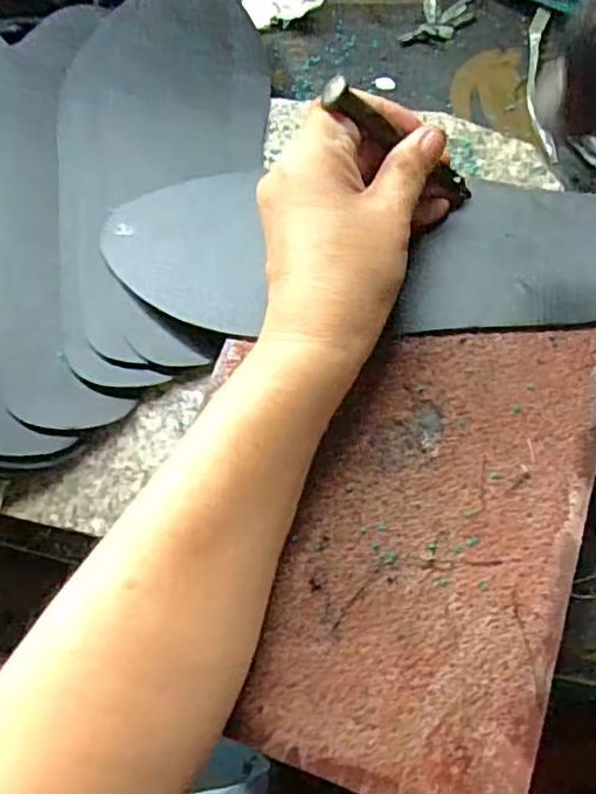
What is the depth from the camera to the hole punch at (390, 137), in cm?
30.7
